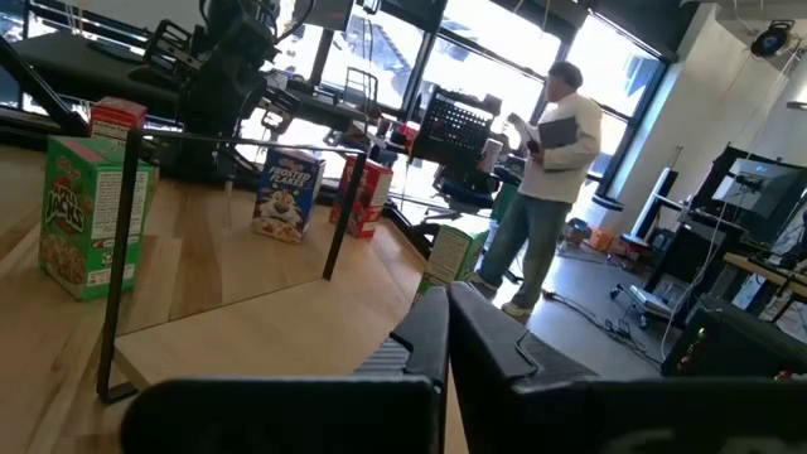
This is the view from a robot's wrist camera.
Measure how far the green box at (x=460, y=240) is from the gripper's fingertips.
approx. 36.2cm
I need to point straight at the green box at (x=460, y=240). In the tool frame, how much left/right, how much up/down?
4.4cm to the right, 12.1cm down
